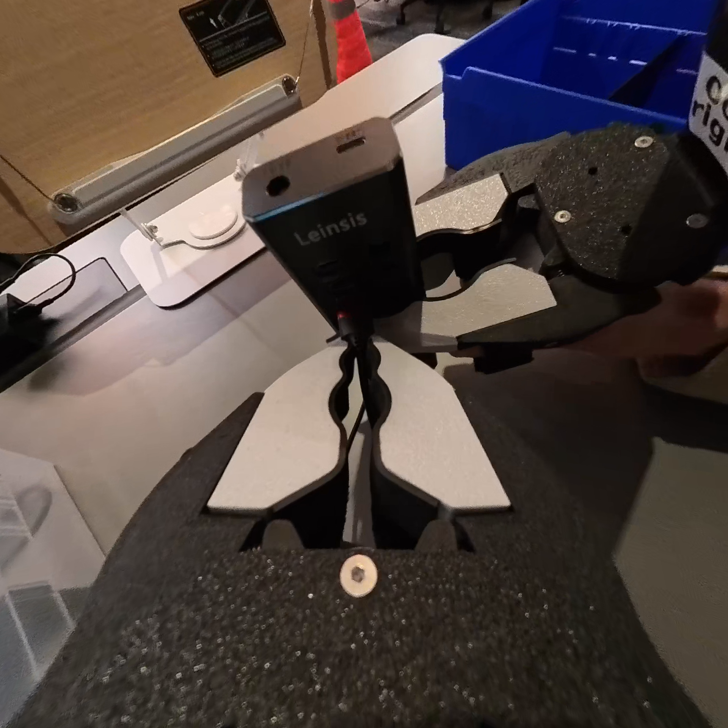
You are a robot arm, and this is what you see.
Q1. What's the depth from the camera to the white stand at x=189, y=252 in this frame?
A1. 0.37 m

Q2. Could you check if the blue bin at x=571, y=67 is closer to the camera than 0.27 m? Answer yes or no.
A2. No

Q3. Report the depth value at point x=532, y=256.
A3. 0.15 m

